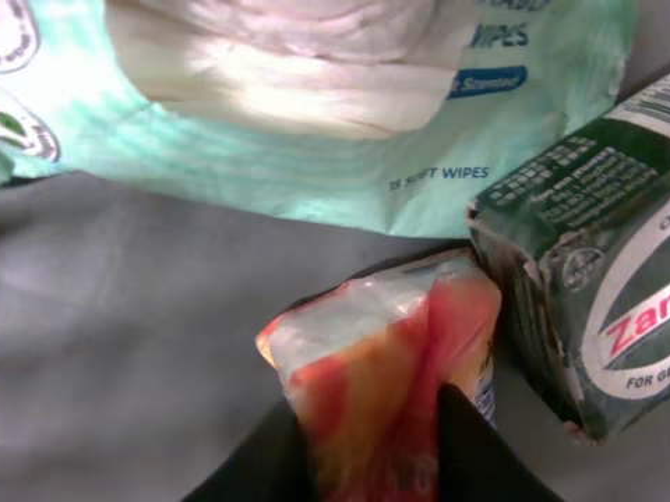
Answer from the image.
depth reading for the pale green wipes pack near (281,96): 6cm
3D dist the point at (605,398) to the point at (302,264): 7cm
